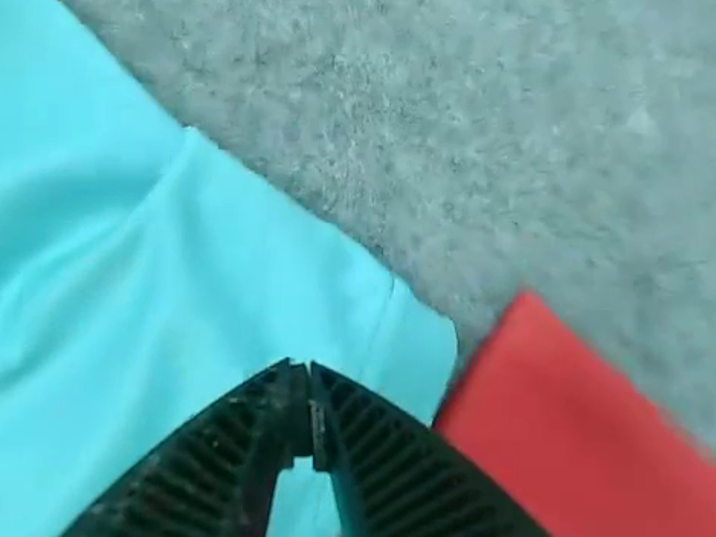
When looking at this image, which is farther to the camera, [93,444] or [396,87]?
[396,87]

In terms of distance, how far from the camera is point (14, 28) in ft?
0.625

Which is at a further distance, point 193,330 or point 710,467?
point 710,467

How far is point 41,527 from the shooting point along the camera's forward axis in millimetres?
189

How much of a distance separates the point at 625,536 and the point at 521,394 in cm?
6.3

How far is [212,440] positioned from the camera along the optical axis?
0.109 metres

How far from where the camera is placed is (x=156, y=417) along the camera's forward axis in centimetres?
19.6

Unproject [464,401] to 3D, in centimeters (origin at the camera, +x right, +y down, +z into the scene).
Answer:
(3.4, 4.3, 22.2)

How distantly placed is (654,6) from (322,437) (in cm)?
21.1

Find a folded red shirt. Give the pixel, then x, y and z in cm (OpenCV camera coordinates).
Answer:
(596, 464), at (8.0, 6.6, 23.3)

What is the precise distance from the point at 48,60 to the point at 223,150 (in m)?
0.052

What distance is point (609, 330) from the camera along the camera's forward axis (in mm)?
250

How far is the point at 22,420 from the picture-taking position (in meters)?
0.190

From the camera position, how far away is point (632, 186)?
0.821 feet

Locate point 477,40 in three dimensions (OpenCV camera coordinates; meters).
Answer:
(0.039, -0.075, 0.231)

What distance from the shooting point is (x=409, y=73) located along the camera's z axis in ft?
0.736

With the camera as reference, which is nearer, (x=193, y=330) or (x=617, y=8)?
(x=193, y=330)

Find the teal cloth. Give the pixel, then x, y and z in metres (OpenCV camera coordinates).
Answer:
(61, 313), at (-0.083, 0.013, 0.193)
